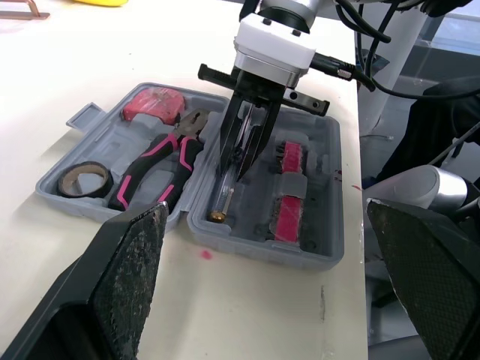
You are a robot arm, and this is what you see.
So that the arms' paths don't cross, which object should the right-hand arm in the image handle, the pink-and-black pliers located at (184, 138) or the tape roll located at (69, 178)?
the pink-and-black pliers
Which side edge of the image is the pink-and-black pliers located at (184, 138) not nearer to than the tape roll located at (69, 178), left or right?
left
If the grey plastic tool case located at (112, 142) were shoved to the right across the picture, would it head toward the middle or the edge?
the middle
